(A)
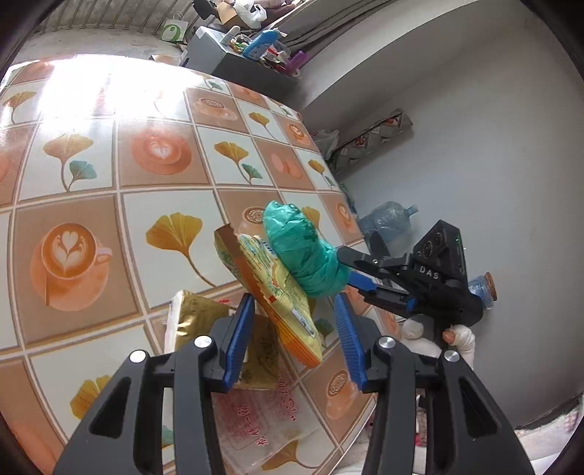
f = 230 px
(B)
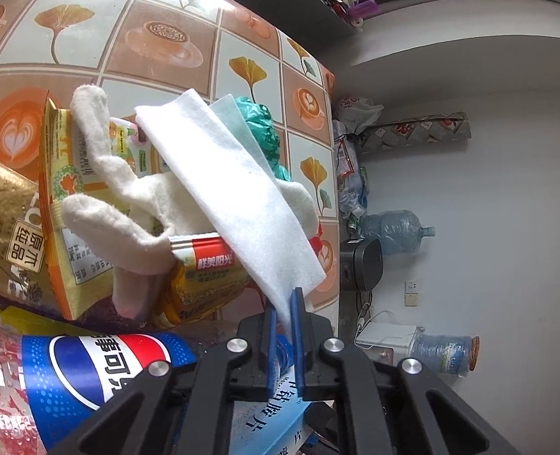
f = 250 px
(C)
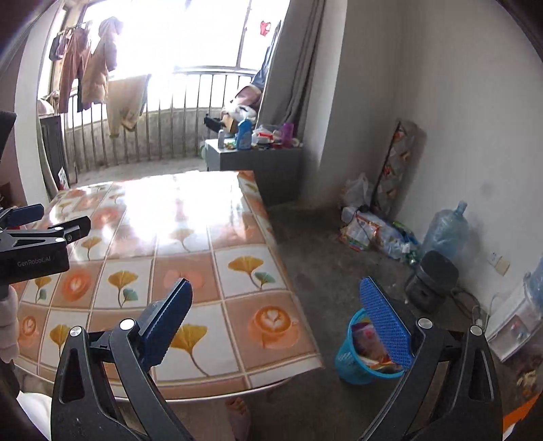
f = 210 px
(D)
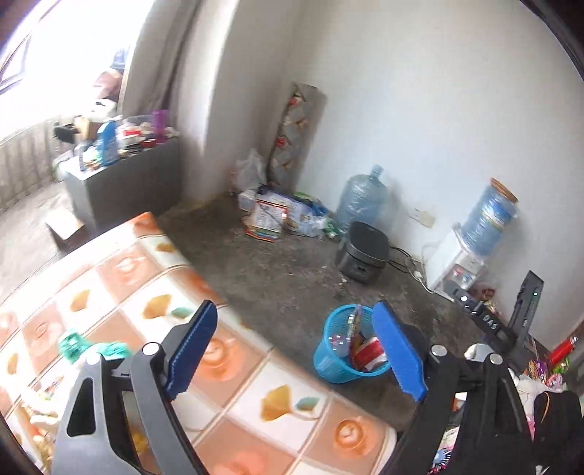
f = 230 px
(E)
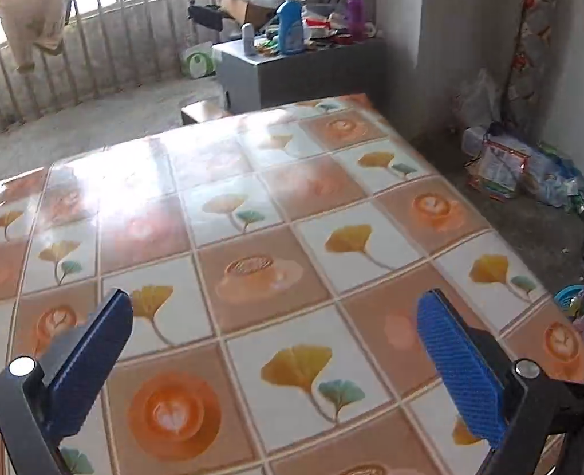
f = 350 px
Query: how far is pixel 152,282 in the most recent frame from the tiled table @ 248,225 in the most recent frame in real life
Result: 0.111 m.
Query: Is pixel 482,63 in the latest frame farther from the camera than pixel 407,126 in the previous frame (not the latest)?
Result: Yes.
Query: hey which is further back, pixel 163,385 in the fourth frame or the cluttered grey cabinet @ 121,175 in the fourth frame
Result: The cluttered grey cabinet @ 121,175 in the fourth frame.
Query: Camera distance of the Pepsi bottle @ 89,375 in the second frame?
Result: 0.059 m.
